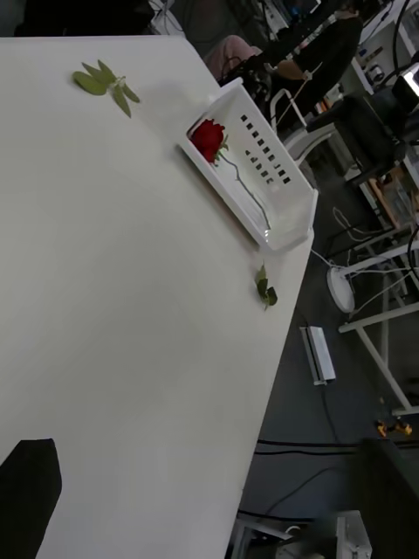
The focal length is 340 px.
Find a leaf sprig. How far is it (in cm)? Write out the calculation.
Position in the image: (268, 295)
Edge pixels: (258, 271), (272, 305)
Apparent size = √((272 − 258)² + (305 − 271)²) = 37 px
True size ≈ 8.4 cm
Depth = focal length × true size / apparent size = 340 × 8.4 / 37 = 77.2 cm
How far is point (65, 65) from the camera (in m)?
0.575
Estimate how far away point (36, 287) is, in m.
0.397
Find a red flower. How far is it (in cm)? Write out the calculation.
Position in the image: (207, 138)
Edge pixels: (201, 153), (214, 122)
Apparent size = √((214 − 201)² + (153 − 122)²) = 34 px
True size ≈ 7.3 cm
Depth = focal length × true size / apparent size = 340 × 7.3 / 34 = 73.0 cm
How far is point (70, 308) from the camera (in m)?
0.418
